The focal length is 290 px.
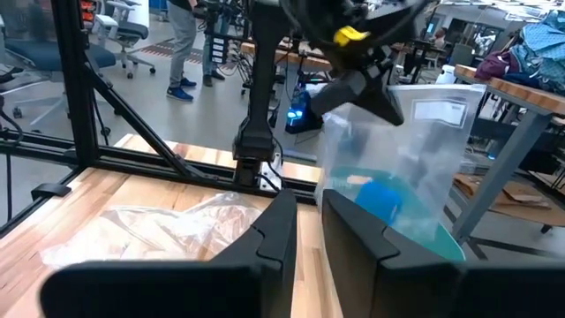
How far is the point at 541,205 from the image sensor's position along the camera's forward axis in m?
1.573

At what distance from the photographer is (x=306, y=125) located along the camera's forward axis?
3.058 metres

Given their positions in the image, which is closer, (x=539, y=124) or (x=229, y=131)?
(x=539, y=124)

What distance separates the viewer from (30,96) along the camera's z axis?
7.575 feet

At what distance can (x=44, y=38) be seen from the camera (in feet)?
6.496

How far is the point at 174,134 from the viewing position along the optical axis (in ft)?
8.031

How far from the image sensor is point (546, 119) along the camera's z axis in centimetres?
120.1

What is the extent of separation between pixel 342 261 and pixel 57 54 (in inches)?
93.99

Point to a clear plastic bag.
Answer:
(432, 151)

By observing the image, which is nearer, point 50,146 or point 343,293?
point 343,293

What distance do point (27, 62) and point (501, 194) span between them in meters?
2.932

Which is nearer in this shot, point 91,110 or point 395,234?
point 395,234

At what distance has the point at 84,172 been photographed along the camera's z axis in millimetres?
634

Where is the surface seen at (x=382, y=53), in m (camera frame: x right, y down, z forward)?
(0.118, -0.123, 0.333)

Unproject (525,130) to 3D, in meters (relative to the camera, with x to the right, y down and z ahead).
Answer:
(1.064, -0.123, 1.235)

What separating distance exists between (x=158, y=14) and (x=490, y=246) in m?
5.520

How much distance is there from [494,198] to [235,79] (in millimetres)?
3626

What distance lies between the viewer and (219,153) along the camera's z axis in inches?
32.73
